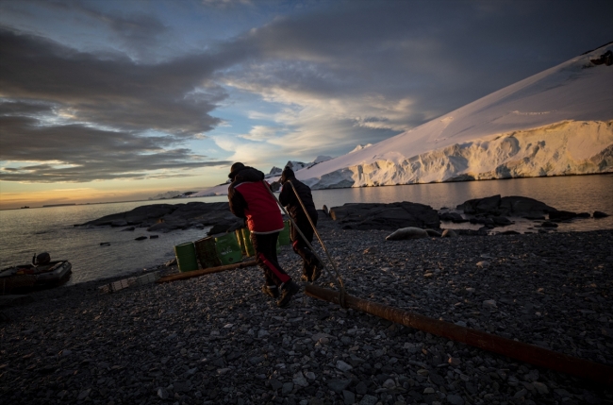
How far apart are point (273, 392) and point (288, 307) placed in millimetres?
2258

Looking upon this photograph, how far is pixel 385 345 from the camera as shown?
392cm

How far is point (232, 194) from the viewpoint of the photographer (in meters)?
5.59

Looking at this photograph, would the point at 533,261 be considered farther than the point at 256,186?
Yes

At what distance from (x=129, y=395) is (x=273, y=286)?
287cm

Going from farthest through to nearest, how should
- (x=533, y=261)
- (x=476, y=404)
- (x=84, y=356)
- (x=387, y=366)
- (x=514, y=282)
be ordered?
(x=533, y=261)
(x=514, y=282)
(x=84, y=356)
(x=387, y=366)
(x=476, y=404)

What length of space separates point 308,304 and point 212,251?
6.62m

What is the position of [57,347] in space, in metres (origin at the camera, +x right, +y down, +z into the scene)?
(-4.54, 2.65, 5.20)

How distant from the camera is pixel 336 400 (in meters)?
3.06

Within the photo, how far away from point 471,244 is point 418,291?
580 centimetres

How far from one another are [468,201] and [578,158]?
187ft

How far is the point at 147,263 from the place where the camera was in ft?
59.2

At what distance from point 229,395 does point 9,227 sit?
94.8 meters

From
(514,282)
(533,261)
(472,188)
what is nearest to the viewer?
(514,282)

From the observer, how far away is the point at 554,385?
115 inches

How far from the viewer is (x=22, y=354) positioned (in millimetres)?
5199

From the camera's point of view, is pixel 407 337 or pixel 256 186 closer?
pixel 407 337

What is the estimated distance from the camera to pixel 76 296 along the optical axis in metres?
11.3

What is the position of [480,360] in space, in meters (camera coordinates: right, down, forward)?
(2.09, 1.89, 3.41)

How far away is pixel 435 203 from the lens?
1775 inches

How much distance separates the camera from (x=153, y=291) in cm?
877

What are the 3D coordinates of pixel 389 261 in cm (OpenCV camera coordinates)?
(244, 173, 841)

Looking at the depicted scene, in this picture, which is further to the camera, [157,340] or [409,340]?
[157,340]
